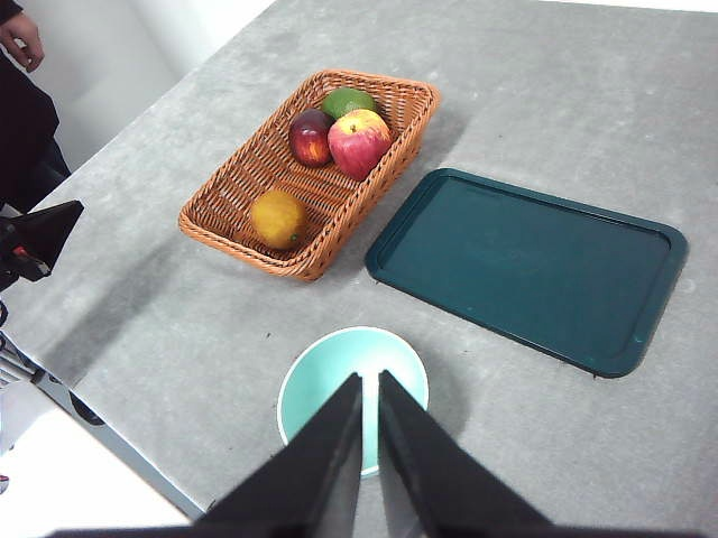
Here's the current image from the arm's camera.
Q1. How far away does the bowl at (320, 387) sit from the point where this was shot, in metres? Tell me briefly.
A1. The bowl at (320, 387) has a depth from the camera of 0.429 metres.

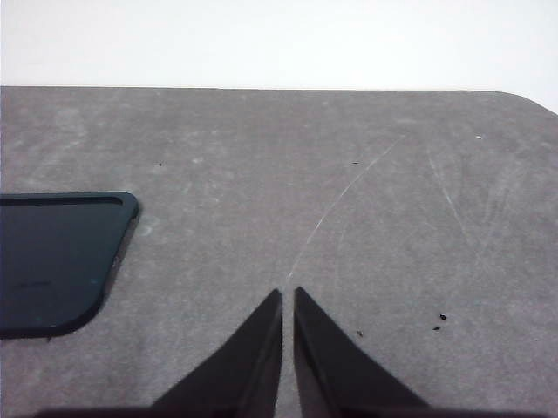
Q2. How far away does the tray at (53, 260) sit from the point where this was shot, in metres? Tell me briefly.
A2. The tray at (53, 260) has a depth from the camera of 0.302 metres.

